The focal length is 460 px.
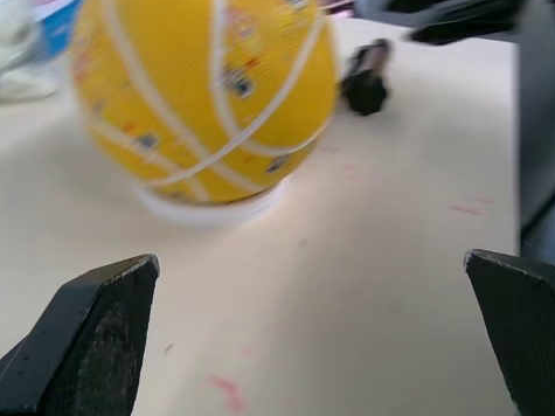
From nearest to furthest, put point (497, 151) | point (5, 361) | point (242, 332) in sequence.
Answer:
point (5, 361), point (242, 332), point (497, 151)

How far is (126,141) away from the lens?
24.7 centimetres

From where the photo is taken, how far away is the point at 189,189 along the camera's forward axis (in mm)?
272

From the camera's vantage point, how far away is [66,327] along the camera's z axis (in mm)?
64

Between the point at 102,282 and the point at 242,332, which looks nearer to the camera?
the point at 102,282

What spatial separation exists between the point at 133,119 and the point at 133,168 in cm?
3.6

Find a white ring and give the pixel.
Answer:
[209, 215]

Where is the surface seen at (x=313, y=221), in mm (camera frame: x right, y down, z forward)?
(25, 9, 312)

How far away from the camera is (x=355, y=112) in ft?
1.49

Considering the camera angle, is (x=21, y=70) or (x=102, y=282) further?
(x=21, y=70)

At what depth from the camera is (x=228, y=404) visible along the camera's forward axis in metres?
0.20

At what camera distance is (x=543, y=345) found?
76 millimetres

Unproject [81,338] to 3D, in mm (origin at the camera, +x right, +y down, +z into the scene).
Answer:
(-27, 18, 63)

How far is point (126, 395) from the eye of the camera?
79mm

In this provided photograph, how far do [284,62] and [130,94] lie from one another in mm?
79

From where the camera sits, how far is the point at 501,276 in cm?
9.0

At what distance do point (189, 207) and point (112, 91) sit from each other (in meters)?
0.09

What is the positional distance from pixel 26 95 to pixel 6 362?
1.445 ft
